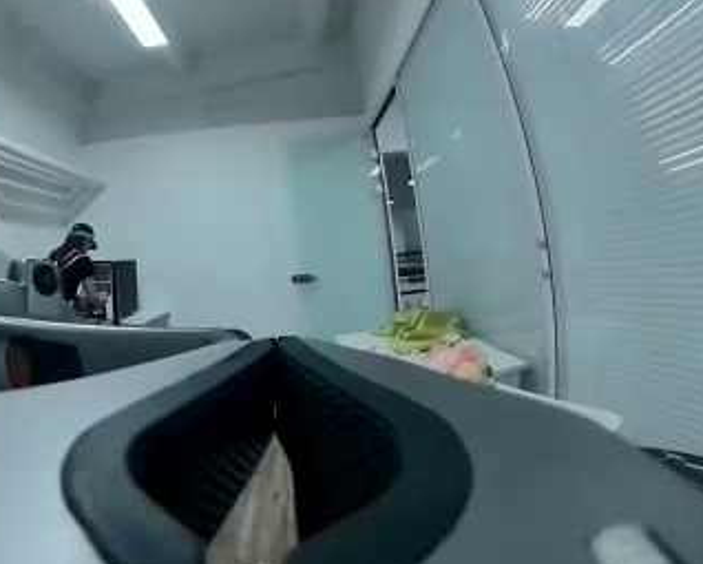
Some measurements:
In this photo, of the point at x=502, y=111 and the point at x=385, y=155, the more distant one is the point at x=385, y=155.
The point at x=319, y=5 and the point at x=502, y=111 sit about 7.7 ft from each other.
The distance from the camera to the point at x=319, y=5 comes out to 7.7 ft.
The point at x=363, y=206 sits 10.6 ft from the camera.
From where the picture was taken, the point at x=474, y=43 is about 3.9 ft away.
